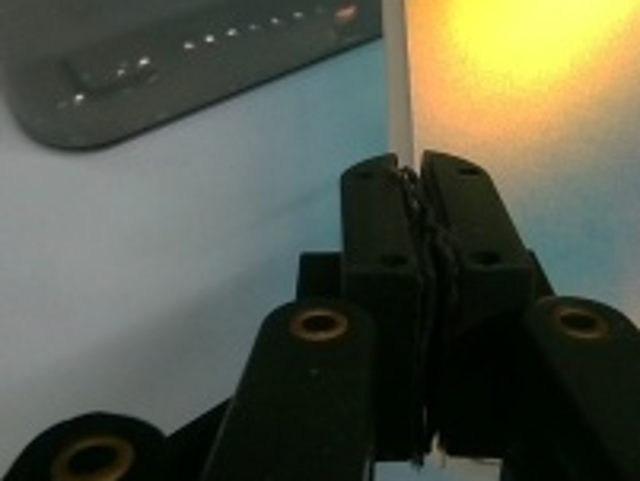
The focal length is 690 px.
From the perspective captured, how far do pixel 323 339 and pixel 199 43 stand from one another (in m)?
0.127

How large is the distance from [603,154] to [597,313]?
1.57 inches

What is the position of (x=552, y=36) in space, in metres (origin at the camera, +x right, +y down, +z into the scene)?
(0.039, -0.034, 0.112)

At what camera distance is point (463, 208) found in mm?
84

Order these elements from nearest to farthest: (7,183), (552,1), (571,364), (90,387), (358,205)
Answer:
1. (571,364)
2. (358,205)
3. (552,1)
4. (90,387)
5. (7,183)

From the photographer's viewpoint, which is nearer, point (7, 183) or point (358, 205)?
point (358, 205)

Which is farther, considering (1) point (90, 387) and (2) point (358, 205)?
(1) point (90, 387)

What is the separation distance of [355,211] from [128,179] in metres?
0.112

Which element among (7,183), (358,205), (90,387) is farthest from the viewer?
(7,183)

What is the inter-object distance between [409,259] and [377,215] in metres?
0.011

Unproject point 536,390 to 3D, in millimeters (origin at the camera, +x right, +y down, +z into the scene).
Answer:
(21, 14, 67)

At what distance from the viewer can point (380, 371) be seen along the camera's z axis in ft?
0.253

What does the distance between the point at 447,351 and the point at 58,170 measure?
14.0 cm

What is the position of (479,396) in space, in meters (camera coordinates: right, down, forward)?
(0.018, 0.017, 0.078)

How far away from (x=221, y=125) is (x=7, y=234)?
0.063m

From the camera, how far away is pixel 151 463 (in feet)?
0.192

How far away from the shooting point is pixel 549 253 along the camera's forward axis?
0.097m

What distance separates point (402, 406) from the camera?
7.8 centimetres

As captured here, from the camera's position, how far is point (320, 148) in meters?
0.198

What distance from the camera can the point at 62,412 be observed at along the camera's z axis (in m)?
0.154

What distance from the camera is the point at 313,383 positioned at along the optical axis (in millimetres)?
63

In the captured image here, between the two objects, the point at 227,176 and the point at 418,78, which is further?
the point at 227,176

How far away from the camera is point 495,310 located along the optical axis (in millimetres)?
75
